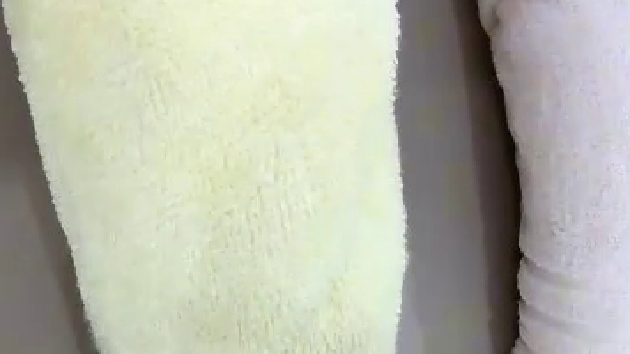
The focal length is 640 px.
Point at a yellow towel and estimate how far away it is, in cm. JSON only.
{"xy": [213, 176], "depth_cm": 10.2}
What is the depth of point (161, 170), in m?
0.10
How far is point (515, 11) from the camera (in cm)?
19.9
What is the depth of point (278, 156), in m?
0.10
